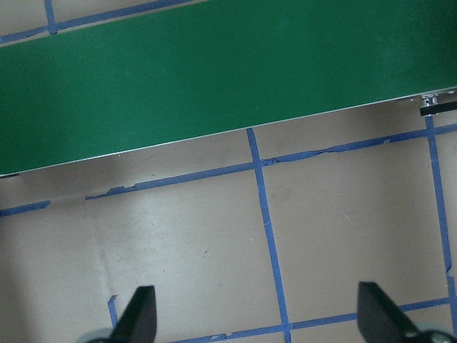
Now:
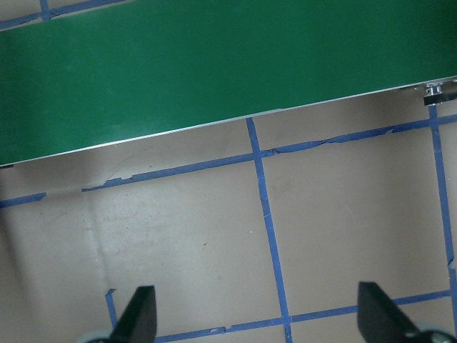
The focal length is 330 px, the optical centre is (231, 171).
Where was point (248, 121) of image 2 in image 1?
[248, 130]
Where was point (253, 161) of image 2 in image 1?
[253, 170]
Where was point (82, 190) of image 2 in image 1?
[86, 198]
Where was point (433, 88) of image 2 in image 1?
[429, 100]
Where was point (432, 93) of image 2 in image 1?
[428, 105]
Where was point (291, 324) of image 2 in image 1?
[291, 331]
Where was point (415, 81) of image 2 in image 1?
[412, 93]
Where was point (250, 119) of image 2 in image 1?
[251, 129]
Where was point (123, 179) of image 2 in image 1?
[125, 187]
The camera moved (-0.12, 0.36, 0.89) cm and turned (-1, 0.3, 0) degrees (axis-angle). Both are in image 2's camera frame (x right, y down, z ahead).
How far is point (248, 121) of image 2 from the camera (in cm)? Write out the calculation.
In image 1: (248, 130)
Lens distortion: small
With the camera's turn undone = (248, 130) rotated by (1, -0.3, 0) degrees = (246, 124)
Parallax in y = 124 - 121 = 3 px, too small to triangulate
Estimated depth: about 44.8 cm
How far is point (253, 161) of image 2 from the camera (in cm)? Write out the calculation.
In image 1: (253, 170)
Lens distortion: small
With the camera's turn undone = (253, 170) rotated by (1, -0.3, 0) degrees = (251, 164)
Parallax in y = 164 - 161 = 3 px, too small to triangulate
Estimated depth: about 45.4 cm
